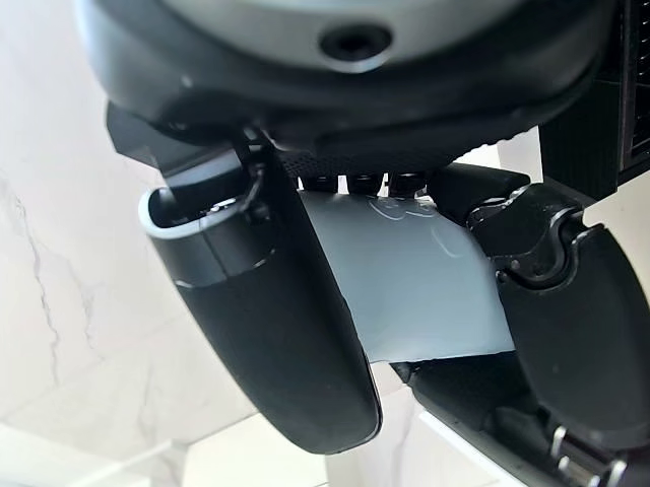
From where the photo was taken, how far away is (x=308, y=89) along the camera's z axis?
4.6cm

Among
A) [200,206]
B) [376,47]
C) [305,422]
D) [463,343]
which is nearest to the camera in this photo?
[376,47]

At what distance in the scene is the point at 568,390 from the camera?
0.12 meters

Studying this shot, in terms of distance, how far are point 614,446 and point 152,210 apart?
0.17 metres

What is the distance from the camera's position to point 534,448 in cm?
13.2

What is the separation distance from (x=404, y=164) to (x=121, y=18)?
6.5 cm

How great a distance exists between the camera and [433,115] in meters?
0.05

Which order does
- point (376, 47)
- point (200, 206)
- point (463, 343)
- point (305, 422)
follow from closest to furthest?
point (376, 47) → point (200, 206) → point (305, 422) → point (463, 343)

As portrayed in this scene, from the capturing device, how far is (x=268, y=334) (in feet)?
0.24

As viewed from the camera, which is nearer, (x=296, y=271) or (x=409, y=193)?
(x=296, y=271)

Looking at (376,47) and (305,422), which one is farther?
(305,422)

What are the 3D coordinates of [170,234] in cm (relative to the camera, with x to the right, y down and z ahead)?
(-3.2, -0.4, 6.3)

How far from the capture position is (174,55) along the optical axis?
42 mm

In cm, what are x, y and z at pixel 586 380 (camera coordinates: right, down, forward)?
(9.7, 4.6, 11.2)

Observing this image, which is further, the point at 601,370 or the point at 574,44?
the point at 601,370

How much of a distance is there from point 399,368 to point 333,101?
0.15 meters

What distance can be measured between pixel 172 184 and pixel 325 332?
4.8cm

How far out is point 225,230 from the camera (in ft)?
0.20

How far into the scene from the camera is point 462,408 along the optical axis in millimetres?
151

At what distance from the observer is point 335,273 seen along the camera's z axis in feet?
0.34

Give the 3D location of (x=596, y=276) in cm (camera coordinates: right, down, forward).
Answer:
(9.4, 0.7, 10.5)
